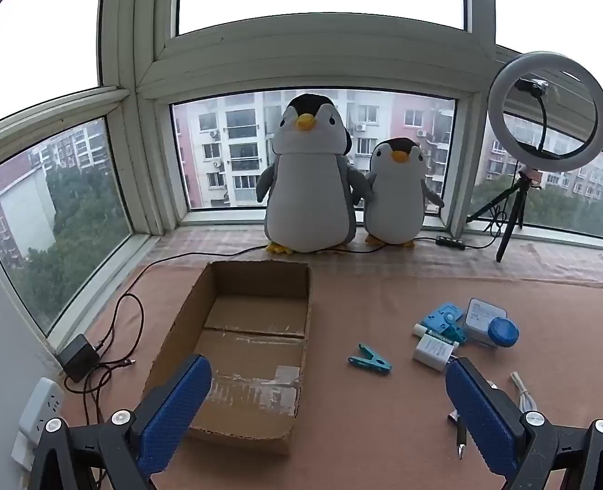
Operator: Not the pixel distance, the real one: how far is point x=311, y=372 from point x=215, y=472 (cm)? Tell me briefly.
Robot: The distance from point x=311, y=372 to point x=215, y=472 is 17.4 centimeters.
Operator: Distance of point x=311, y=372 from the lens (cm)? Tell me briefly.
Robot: Point x=311, y=372 has a depth from the camera of 33.1 centimeters.
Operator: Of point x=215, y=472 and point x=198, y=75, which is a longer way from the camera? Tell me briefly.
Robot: Of point x=215, y=472 and point x=198, y=75, the one with the larger depth is point x=198, y=75.
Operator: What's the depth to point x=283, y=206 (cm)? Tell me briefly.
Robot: From the lens, point x=283, y=206 is about 51.7 centimeters away.
